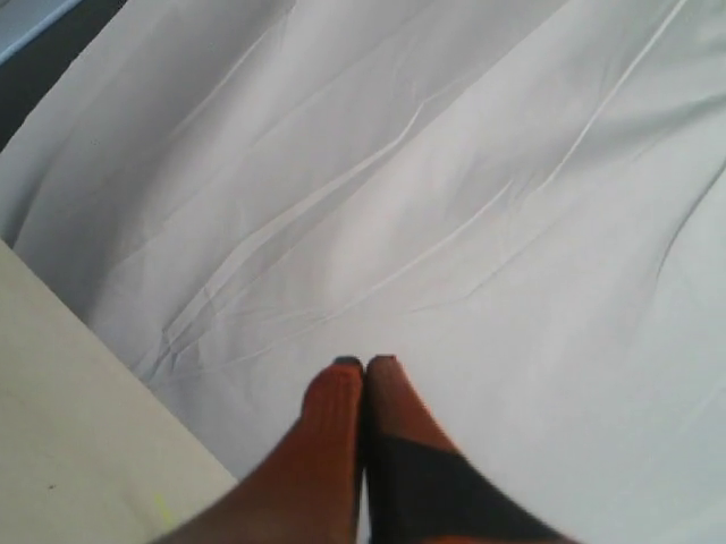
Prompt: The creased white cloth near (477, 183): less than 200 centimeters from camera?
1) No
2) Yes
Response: 2) Yes

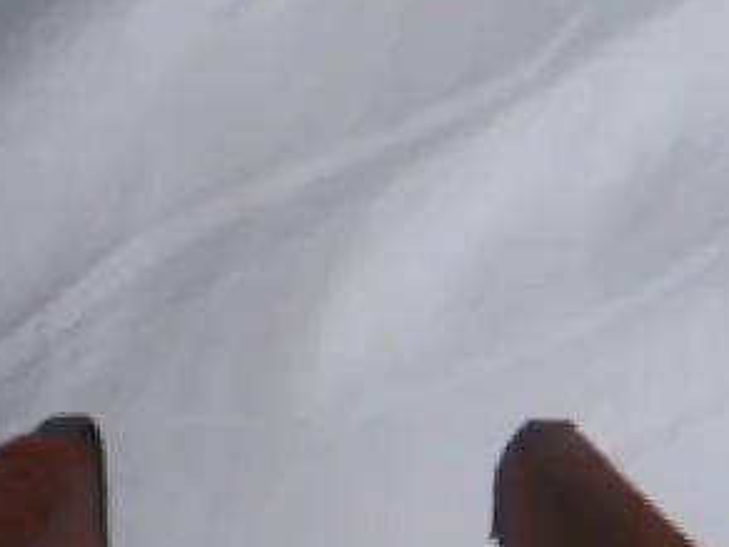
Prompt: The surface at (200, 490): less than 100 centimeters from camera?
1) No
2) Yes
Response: 2) Yes

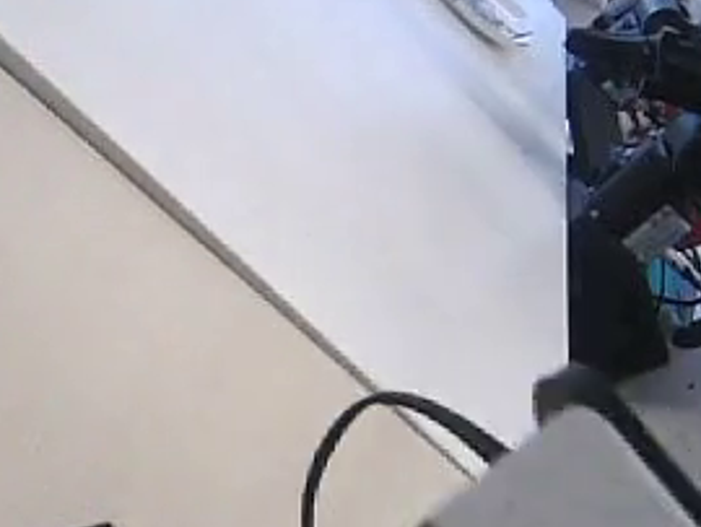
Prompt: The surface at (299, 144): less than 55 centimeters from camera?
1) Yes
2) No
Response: 2) No

